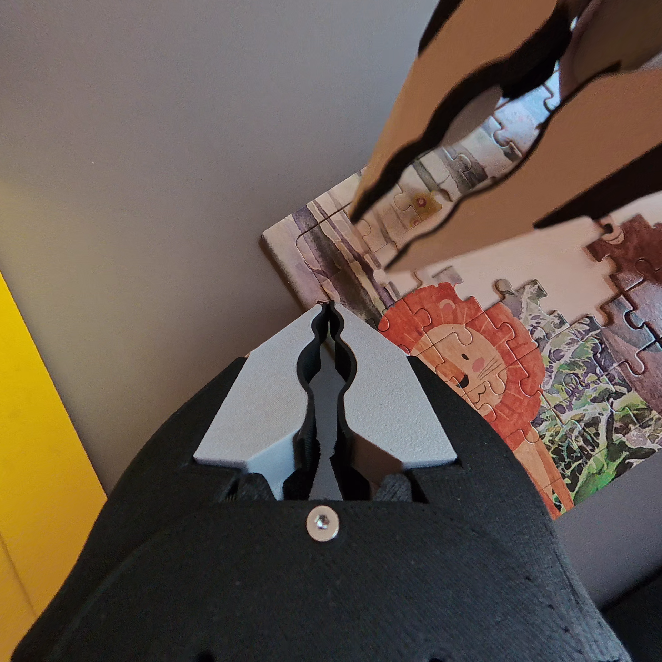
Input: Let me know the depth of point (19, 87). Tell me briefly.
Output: Roughly 17.0 cm.
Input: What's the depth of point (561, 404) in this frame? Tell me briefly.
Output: Roughly 15.1 cm.
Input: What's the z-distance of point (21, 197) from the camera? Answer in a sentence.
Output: I'd say 16.6 cm.
